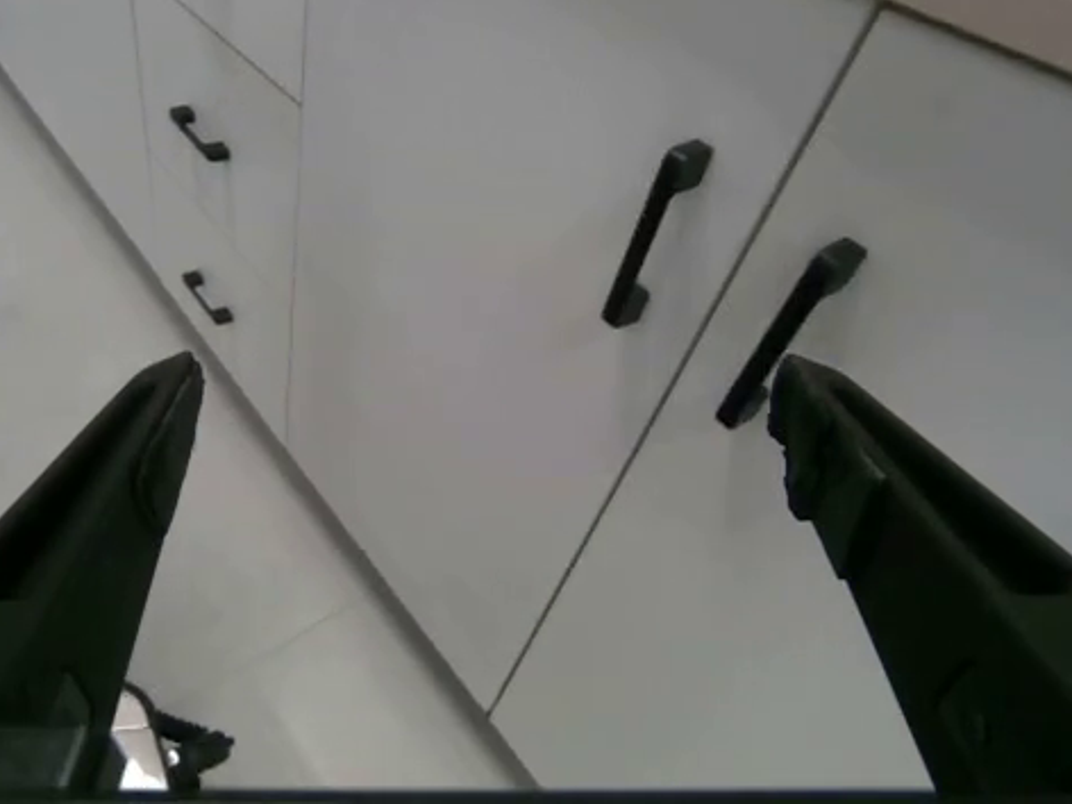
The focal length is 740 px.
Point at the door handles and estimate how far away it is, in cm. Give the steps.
Pixel: (652, 228)
Opposite edges: (612, 326), (695, 139)
Size in pixels = sqrt((695 - 612)^2 + (326 - 139)^2) = 205 px
True size: about 9.9 cm
Depth = focal length * true size / size in pixels = 740 * 9.9 / 205 = 35.7 cm
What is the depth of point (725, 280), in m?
0.345
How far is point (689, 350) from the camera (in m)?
0.376
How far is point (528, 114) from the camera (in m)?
0.418
